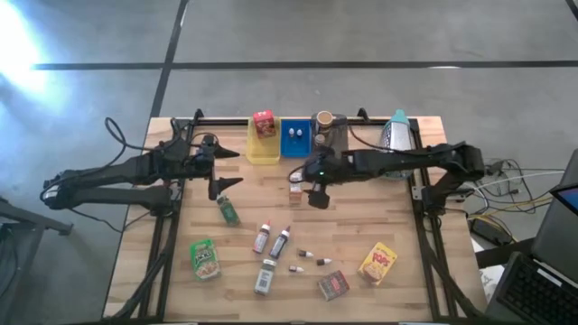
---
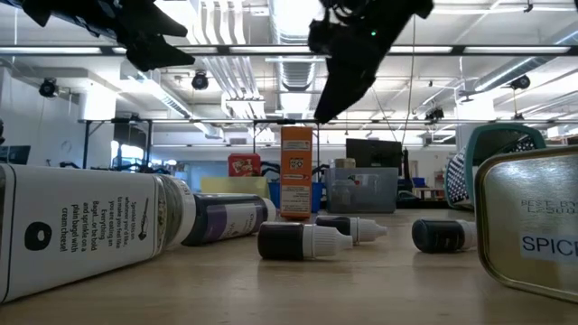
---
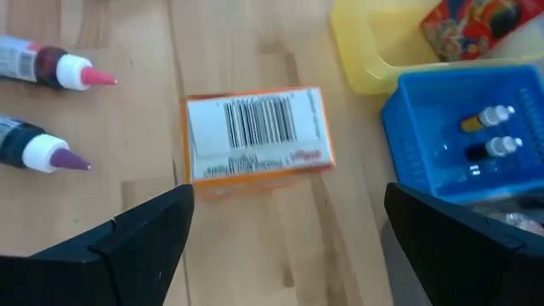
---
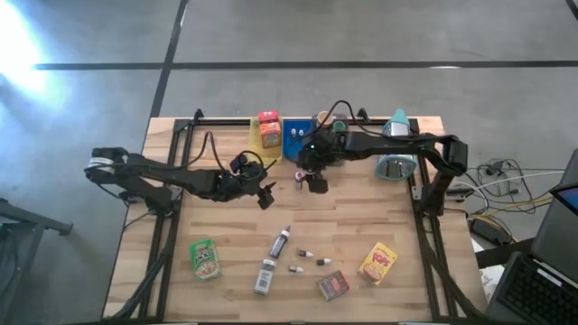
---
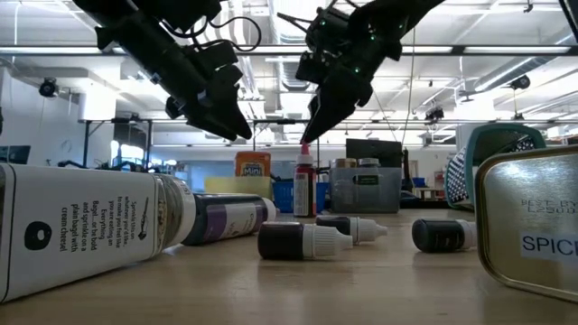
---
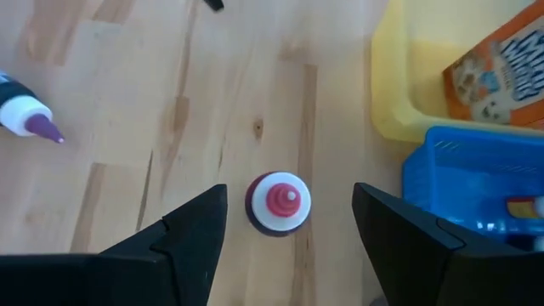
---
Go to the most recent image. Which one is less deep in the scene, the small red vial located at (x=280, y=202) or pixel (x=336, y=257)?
The small red vial located at (x=280, y=202).

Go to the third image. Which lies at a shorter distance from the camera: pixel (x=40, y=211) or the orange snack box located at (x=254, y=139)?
It looks like the orange snack box located at (x=254, y=139) is nearer.

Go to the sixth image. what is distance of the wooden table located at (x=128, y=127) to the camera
Around 227mm.

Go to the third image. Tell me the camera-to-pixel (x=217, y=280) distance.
I'd estimate 225mm.

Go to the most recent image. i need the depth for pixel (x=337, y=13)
About 273mm from the camera.

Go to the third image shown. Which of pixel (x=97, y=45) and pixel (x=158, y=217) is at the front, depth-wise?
Going with pixel (x=158, y=217).

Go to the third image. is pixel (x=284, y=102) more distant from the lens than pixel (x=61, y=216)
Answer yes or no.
no

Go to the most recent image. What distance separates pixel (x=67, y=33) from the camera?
It's 243mm away.

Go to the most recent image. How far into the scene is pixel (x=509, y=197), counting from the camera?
Approximately 235mm.

